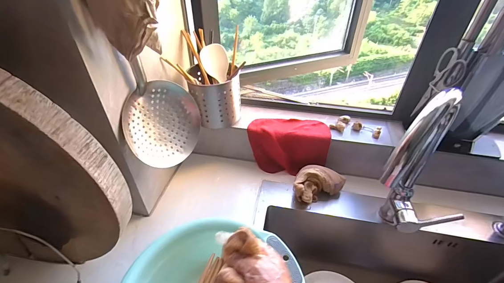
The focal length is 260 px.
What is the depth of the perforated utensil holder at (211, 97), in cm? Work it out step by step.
Opposite edges: (188, 69), (235, 123)
Real span ~ 18.2 cm
Apparent span = sqrt((235 - 188)**2 + (123 - 69)**2) = 72 px
Distance from the camera = focal length * real span / apparent span = 260 * 18.2 / 72 = 65.7 cm
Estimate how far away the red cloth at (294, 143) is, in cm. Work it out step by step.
Opposite edges: (247, 137), (331, 139)
Real span ~ 21.9 cm
Apparent span = sqrt((331 - 247)**2 + (139 - 137)**2) = 84 px
Distance from the camera = focal length * real span / apparent span = 260 * 21.9 / 84 = 67.8 cm
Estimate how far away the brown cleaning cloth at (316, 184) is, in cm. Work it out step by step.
Opposite edges: (293, 184), (344, 184)
Real span ~ 12.0 cm
Apparent span = 344 - 293 = 51 px
Distance from the camera = focal length * real span / apparent span = 260 * 12.0 / 51 = 61.2 cm
